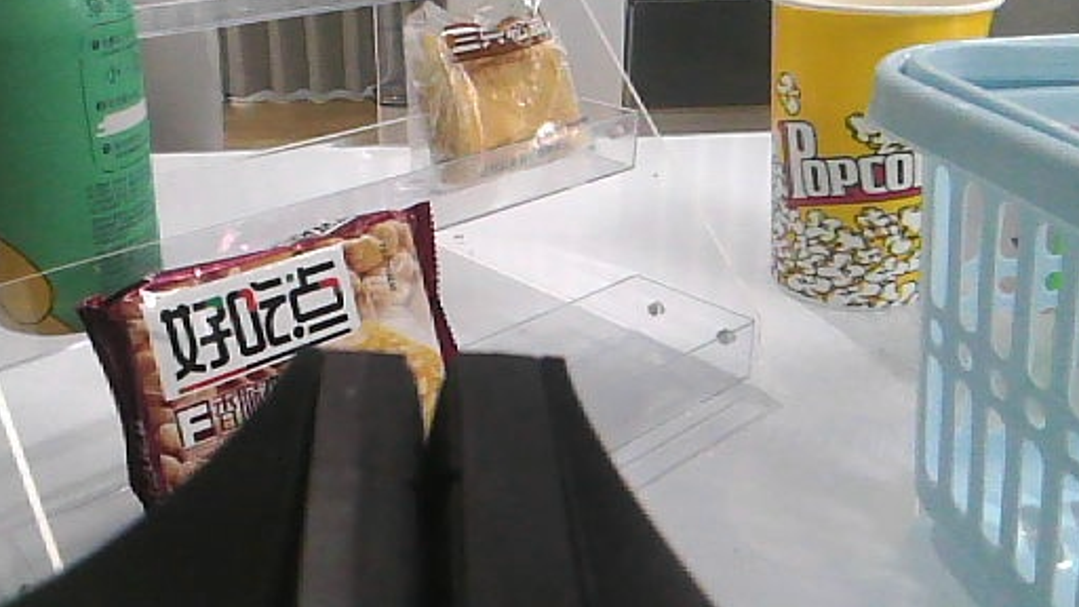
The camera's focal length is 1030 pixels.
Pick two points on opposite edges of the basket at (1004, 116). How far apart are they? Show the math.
True size ≈ 20.5 cm
Edge pixels: (987, 41), (987, 603)
Size in pixels = 603 - 41 = 562 px
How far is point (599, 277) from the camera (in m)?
0.66
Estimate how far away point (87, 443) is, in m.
0.49
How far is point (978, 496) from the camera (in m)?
0.37
